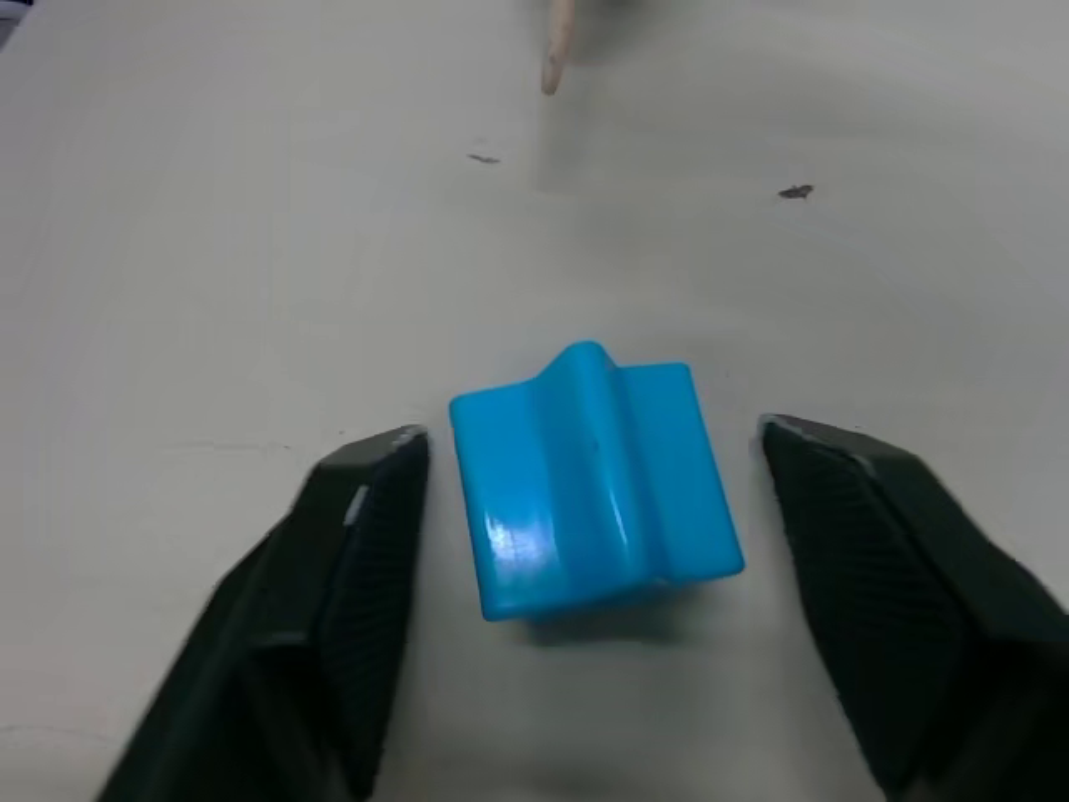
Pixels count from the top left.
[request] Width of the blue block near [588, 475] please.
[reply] 3.3 centimeters.
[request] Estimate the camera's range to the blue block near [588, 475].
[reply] 8.0 centimeters.
